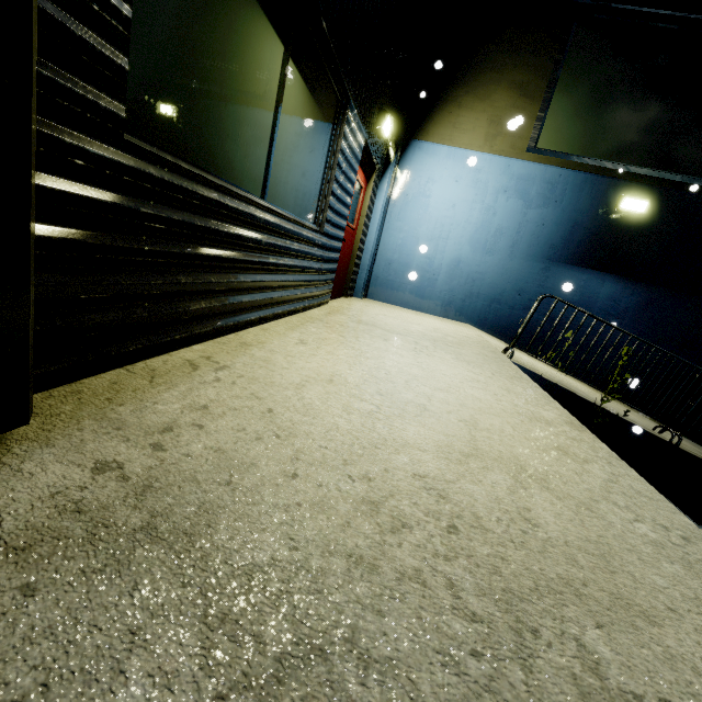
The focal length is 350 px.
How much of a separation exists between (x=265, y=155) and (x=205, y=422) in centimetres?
228

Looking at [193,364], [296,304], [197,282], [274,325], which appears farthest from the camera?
[296,304]

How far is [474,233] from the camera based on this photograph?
7.67 m

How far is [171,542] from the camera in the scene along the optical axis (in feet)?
2.80

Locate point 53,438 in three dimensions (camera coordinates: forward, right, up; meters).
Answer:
(1.11, -0.94, -0.28)

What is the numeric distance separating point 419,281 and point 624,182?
14.4ft

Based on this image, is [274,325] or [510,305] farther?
[510,305]

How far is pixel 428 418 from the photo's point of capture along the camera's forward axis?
200 centimetres

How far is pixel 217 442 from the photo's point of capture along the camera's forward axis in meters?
1.30

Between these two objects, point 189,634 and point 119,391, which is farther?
point 119,391

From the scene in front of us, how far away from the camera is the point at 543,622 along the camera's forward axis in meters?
0.88

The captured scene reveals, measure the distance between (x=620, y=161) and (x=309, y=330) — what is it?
25.3 ft

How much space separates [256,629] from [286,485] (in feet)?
1.52

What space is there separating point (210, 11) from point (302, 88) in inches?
54.5

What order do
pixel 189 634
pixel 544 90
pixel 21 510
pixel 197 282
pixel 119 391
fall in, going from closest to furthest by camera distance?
pixel 189 634
pixel 21 510
pixel 119 391
pixel 197 282
pixel 544 90

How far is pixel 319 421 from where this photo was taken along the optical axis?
1.65 m

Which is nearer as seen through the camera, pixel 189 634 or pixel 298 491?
pixel 189 634

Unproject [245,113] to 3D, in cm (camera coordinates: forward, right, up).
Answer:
(235, -71, 159)

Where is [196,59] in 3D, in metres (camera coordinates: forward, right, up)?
(1.82, -0.80, 1.51)

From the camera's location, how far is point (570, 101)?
699 cm

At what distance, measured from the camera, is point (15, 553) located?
742 millimetres

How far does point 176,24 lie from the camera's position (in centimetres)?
164

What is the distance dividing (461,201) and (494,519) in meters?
7.65
